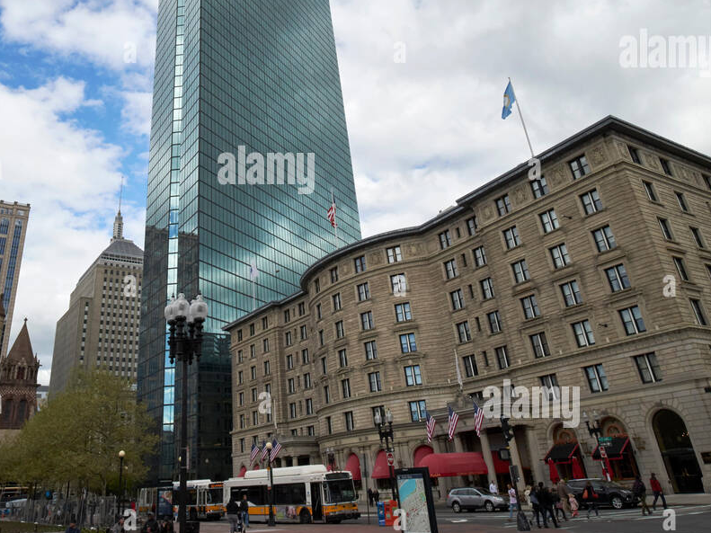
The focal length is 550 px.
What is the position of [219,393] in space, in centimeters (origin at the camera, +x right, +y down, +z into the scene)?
(-1924, 1768, 7725)

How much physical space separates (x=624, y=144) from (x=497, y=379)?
20428 millimetres

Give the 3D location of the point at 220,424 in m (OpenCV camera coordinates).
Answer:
(-18.89, 21.76, 76.63)

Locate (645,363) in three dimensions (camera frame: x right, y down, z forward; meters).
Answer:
(18.18, 6.01, 39.80)

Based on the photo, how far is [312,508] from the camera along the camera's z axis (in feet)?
129

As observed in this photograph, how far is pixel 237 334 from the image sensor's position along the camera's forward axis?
75992 mm

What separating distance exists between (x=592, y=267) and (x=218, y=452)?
53706 mm

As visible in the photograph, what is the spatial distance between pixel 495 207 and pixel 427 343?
13.7 meters

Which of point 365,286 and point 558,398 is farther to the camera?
point 365,286

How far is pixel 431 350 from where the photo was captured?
5296 centimetres

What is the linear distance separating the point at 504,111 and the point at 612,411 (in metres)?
21.5

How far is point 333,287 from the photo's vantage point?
59048 millimetres

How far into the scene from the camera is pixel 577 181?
145 feet

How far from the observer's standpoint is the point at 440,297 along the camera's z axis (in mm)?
54662

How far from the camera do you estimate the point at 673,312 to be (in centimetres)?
3861

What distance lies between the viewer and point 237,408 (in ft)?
241

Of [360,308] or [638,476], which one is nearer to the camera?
[638,476]

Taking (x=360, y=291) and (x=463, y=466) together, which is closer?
(x=463, y=466)

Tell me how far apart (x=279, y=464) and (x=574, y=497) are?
117 ft

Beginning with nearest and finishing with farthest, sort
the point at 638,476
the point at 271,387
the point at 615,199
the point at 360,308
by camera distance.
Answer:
1. the point at 638,476
2. the point at 615,199
3. the point at 360,308
4. the point at 271,387

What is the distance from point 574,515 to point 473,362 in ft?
66.5

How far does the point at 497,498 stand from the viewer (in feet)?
127

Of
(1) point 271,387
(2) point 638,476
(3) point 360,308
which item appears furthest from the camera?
(1) point 271,387
